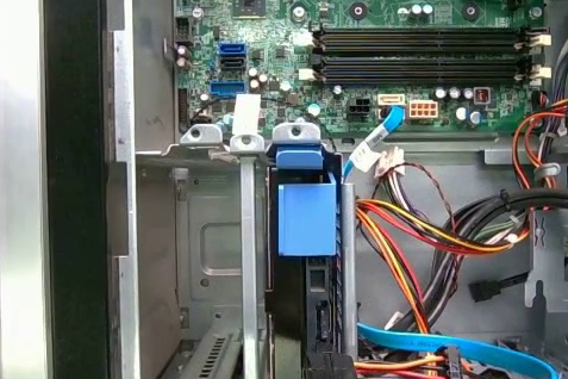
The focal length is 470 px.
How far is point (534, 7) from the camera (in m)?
0.31
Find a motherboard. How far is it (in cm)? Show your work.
Location: (325, 6)
Edge pixels: (175, 17), (543, 17)
Apparent size = 543 - 175 = 368 px
Physical size ≈ 24.1 cm
Distance = focal length · physical size / apparent size = 470 · 24.1 / 368 = 30.8 cm
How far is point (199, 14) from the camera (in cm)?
30.4
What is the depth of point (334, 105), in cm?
30.9
